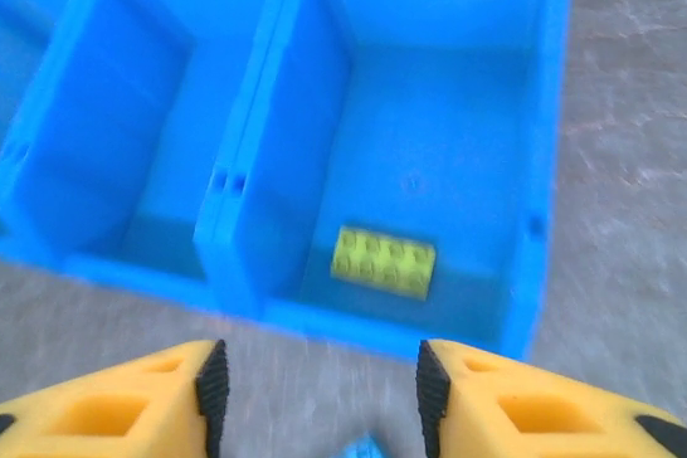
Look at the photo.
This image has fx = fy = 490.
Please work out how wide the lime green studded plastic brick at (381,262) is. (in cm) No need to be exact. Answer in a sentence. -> For the lime green studded plastic brick at (381,262), the width is 3 centimeters.
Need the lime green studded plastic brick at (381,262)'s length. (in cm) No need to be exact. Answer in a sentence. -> From one end to the other, the lime green studded plastic brick at (381,262) is roughly 6 centimeters.
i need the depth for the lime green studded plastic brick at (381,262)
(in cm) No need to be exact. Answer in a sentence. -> Along the camera's viewing axis, the lime green studded plastic brick at (381,262) is 32 centimeters out.
